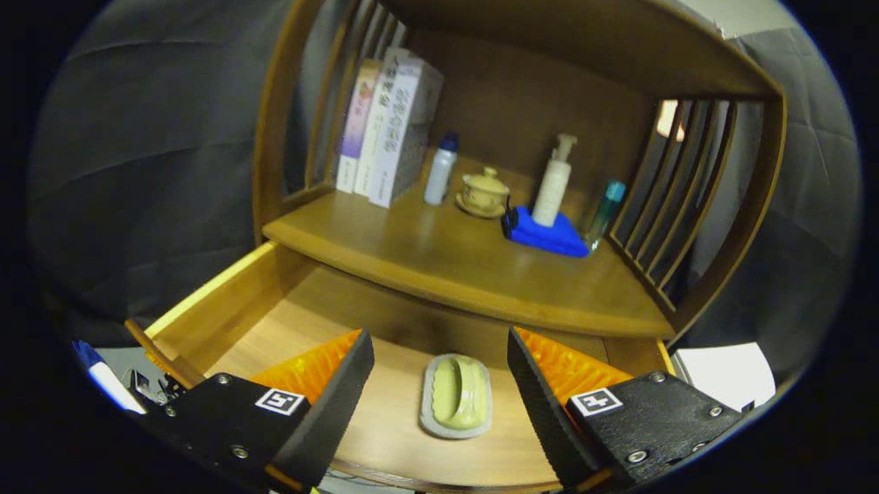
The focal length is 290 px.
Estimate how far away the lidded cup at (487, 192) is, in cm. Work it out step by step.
Real size ~ 8.3 cm
Edges: (461, 184), (508, 200)
Size in the image = sqrt((508 - 461)**2 + (200 - 184)**2) = 50 px
Depth = focal length * real size / size in the image = 290 * 8.3 / 50 = 48.1 cm
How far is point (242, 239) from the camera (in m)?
0.822
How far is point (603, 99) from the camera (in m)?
0.461
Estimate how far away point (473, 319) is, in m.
0.382
